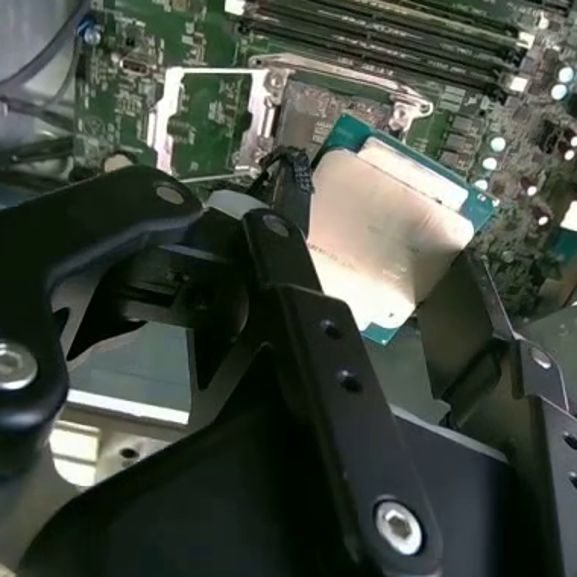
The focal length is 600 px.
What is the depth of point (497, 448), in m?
0.100
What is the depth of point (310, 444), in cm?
7.1
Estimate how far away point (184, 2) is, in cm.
30.7
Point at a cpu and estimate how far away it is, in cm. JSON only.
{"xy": [387, 234], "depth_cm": 14.9}
